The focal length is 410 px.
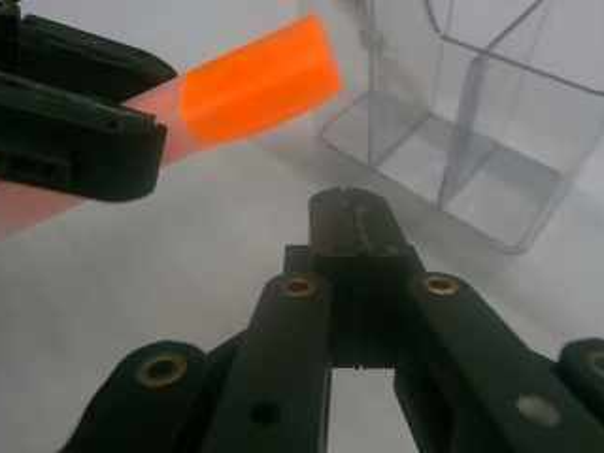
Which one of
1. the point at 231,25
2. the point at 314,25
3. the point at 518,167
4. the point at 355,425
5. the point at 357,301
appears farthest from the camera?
the point at 231,25

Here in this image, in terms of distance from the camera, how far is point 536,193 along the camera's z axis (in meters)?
0.19

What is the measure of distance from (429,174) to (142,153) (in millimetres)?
137

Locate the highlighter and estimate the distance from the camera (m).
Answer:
(250,89), 0.101 m

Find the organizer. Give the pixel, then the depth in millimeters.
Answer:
(484, 114), 140 millimeters

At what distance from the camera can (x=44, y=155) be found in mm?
92

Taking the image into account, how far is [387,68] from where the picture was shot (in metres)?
0.16

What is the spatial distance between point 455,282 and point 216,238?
145 mm

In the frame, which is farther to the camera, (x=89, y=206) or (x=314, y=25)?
(x=89, y=206)

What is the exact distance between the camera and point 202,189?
0.728 feet

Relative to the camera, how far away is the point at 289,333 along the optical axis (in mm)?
64

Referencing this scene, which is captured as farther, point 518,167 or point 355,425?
point 518,167

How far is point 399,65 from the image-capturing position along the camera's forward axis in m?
0.15

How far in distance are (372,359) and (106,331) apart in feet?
0.46

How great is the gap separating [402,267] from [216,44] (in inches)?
10.92

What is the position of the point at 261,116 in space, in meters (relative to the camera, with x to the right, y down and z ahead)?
(-0.010, -0.028, 0.104)

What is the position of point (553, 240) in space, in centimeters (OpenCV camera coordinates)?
(11.4, 0.6, 18.1)

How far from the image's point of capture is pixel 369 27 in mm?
150

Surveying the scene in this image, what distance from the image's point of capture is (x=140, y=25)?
33.3 cm
